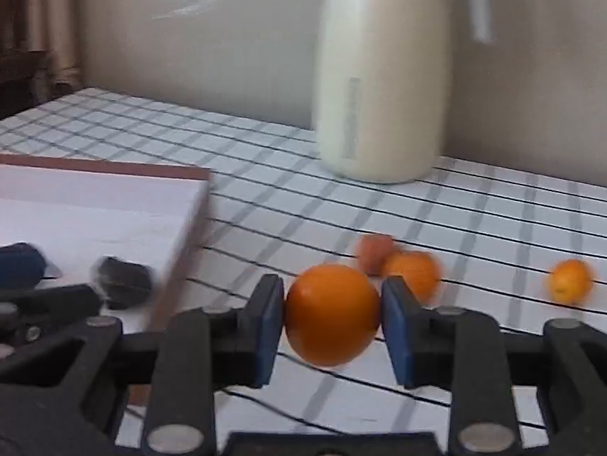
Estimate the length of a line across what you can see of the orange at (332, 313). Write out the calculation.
Physical size ≈ 2.7 cm
Edges: (332, 264), (332, 365)
Size in pixels = 365 − 264 = 101 px
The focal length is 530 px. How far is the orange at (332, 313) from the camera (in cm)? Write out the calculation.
Depth = focal length × physical size / size in pixels = 530 × 2.7 / 101 = 14.2 cm
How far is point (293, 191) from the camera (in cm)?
49.8
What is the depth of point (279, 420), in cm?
25.3
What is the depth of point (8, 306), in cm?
14.0
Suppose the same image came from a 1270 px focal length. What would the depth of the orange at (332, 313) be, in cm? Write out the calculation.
Depth = focal length × physical size / size in pixels = 1270 × 2.7 / 101 = 34.0 cm
